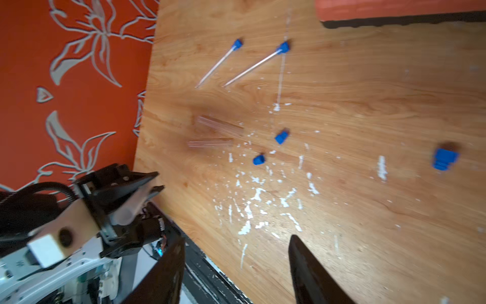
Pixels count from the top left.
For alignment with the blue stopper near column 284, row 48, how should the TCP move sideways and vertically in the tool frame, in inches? 3.1 inches right, then 4.0 inches up
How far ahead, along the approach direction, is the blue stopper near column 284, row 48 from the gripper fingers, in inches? 10.9 inches
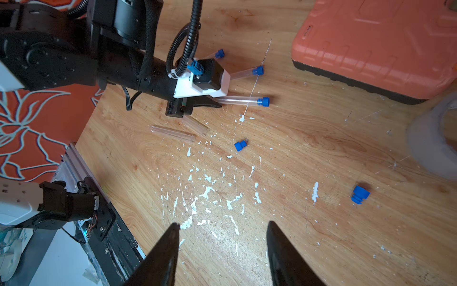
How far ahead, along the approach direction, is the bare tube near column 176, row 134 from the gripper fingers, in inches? 11.4 inches
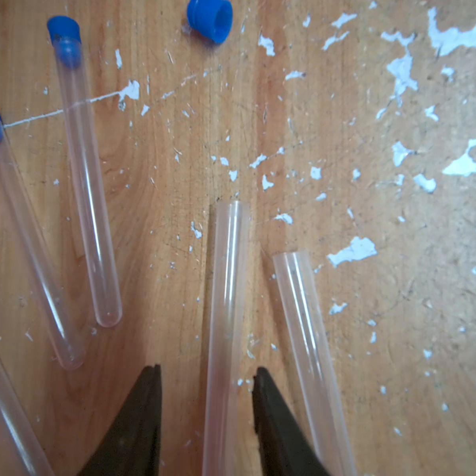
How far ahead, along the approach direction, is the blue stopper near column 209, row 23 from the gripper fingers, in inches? 3.7 inches
